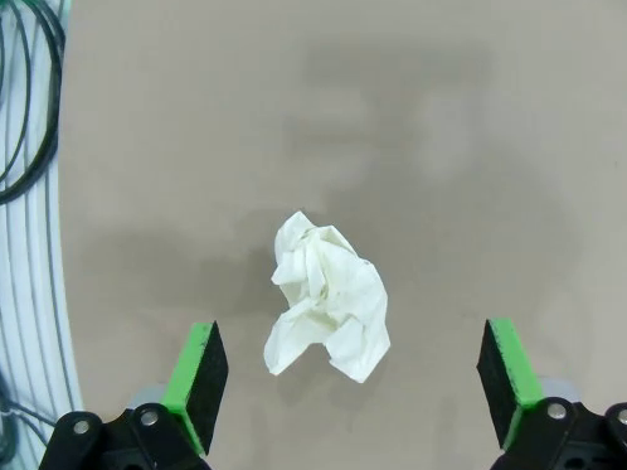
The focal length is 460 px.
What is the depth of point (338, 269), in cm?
17.2
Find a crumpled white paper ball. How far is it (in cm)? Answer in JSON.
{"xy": [329, 311], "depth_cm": 16.9}
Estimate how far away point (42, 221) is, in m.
0.352
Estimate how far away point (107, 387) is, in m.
0.212
